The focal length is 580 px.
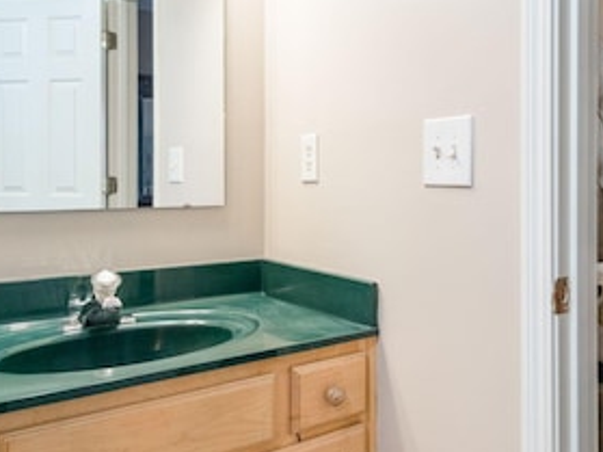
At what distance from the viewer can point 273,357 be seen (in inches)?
46.4

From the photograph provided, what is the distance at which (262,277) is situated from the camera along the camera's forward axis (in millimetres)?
1726

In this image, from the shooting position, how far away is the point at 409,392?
1.21 m

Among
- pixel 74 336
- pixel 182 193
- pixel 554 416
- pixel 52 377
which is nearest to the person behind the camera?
pixel 554 416

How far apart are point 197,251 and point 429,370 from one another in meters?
0.78

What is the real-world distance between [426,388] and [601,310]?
126cm

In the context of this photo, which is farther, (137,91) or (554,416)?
(137,91)

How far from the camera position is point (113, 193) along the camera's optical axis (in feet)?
5.15

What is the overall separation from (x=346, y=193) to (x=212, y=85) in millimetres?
541

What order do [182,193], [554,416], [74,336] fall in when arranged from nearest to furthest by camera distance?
[554,416] < [74,336] < [182,193]

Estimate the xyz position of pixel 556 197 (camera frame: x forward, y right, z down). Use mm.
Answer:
(861, 410, -45)

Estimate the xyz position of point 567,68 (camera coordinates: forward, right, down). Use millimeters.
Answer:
(855, 429, -255)

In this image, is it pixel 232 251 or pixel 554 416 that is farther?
pixel 232 251

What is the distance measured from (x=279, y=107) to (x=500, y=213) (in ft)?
2.83

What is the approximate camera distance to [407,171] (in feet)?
3.84

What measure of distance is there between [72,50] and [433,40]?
900 mm

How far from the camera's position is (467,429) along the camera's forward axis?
1062 millimetres

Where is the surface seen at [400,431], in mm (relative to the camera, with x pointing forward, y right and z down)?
(1239, 223, 437)

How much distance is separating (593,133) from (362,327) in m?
0.65

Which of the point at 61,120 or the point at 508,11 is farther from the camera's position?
the point at 61,120

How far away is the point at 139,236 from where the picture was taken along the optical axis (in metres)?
1.62

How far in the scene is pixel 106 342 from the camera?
143 centimetres

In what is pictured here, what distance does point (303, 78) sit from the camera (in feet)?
5.04
